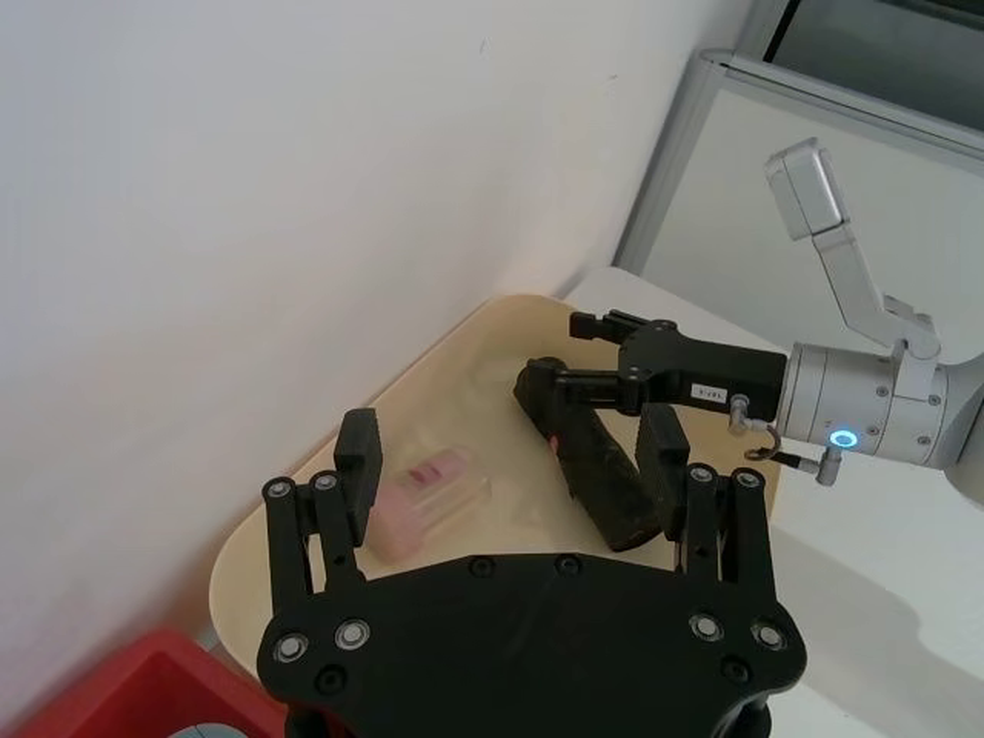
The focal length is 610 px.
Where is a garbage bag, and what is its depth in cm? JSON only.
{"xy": [601, 475], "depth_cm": 42.4}
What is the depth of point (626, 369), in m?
0.346
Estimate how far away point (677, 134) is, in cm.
68.6
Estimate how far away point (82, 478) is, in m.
0.214
